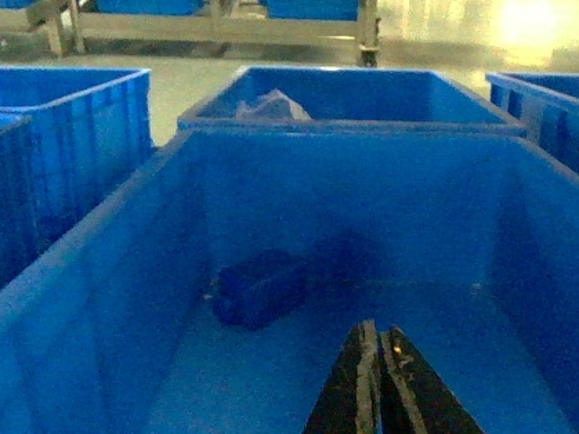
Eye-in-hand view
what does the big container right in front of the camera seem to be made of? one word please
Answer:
plastic
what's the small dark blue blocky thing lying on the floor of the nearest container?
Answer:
it looks like a small dark blue box-shaped item, but i can't tell exactly what it is.
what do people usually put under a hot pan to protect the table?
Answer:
a trivet
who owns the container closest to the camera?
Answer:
i can't tell who owns it from the photo.
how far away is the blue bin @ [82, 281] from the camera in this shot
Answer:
That's 0.282 m.
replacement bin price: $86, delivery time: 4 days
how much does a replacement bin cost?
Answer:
a replacement bin costs $86.
